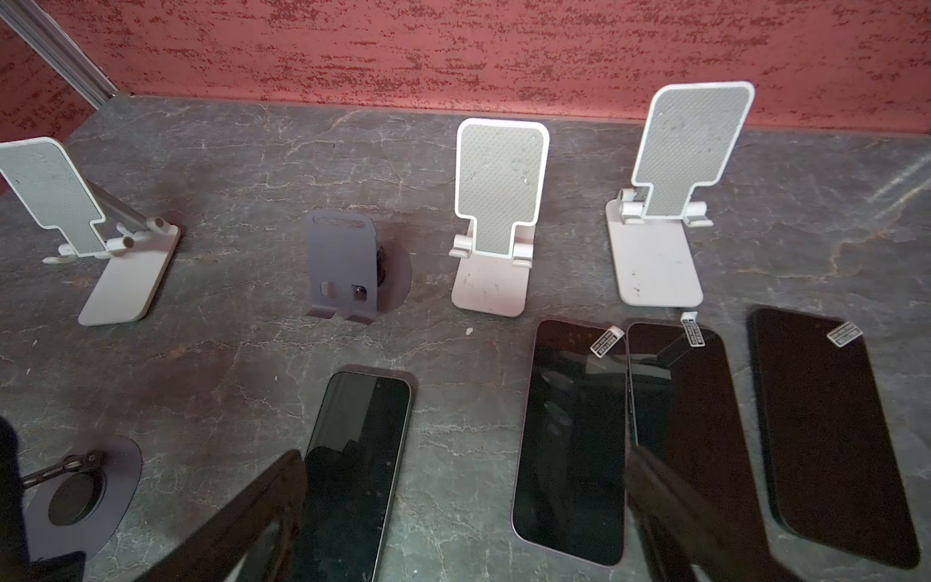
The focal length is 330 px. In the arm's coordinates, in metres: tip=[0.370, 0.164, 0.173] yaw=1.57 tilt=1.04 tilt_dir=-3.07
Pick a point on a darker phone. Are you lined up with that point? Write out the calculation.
Darker phone: at (567, 512)
Where the gripper would land if it went straight down: (488, 495)
Offset right in the image ~ 0.052 m
Offset up in the image ~ -0.009 m
Image right, in the arm's axes = (cos(yaw), sin(yaw)) = (cos(1.57), sin(1.57)) = (0.001, 1.000)
Image up, in the arm's axes = (-sin(yaw), cos(yaw)) = (-1.000, 0.001)
Move = offset right * image right + offset up * image up = 0.052 * (0.001, 1.000) + (-0.009) * (-1.000, 0.001) = (0.009, 0.052) m
New position = tip + move = (0.370, 0.164) + (0.009, 0.052) = (0.379, 0.216) m
Distance to move = sqrt(0.009**2 + 0.052**2) = 0.053 m
Lined up (within 0.02 m)? 0.053 >= 0.02, so no
